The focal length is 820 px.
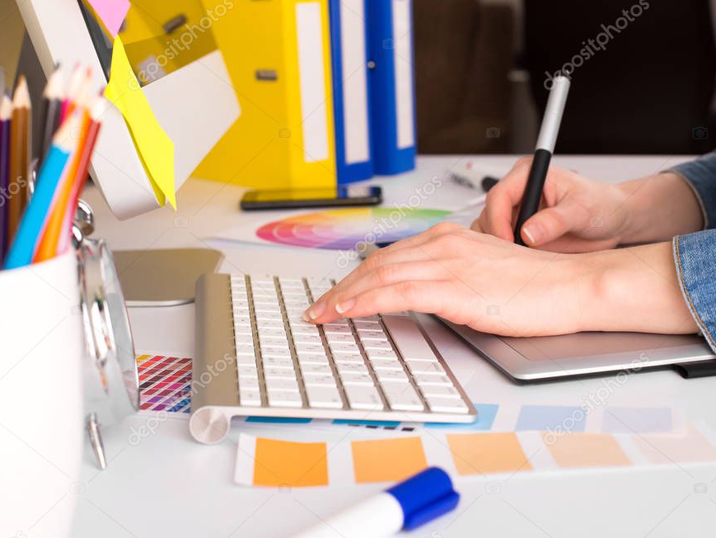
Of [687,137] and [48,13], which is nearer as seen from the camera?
[48,13]

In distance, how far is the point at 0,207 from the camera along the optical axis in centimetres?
36

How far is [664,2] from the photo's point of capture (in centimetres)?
256

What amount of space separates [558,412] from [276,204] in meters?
0.70

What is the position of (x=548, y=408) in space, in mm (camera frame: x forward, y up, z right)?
(543, -91, 125)

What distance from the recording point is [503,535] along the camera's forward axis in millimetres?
411

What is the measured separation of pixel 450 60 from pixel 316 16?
1.62 m

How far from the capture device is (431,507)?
420 mm

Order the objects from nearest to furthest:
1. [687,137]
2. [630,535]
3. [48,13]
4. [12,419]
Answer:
[12,419], [630,535], [48,13], [687,137]

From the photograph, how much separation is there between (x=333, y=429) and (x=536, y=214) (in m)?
0.41

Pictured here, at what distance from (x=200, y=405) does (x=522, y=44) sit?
2425mm

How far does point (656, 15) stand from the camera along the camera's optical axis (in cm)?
257

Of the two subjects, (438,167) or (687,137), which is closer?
(438,167)

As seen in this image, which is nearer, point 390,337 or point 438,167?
point 390,337

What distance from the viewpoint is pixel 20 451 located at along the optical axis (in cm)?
35

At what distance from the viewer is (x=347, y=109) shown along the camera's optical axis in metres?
1.26

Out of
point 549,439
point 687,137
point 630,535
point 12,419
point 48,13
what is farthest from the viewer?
point 687,137

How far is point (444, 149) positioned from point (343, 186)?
161 centimetres

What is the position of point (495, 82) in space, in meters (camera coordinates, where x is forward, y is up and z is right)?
(2.76, 0.62, 0.46)

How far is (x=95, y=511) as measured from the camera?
44cm

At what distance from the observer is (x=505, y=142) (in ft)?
9.32

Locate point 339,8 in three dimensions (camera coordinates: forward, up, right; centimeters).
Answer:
(121, 38, -3)

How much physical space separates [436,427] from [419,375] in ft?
0.18
